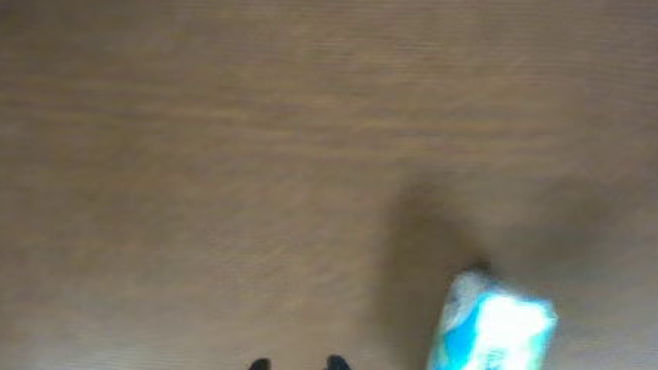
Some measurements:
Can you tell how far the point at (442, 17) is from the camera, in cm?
24.1
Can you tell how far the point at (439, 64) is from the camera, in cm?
24.1
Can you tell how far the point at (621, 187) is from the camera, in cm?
23.5
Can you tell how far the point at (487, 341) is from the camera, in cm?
18.8
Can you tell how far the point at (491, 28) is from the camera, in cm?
23.9
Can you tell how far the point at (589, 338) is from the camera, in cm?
23.6
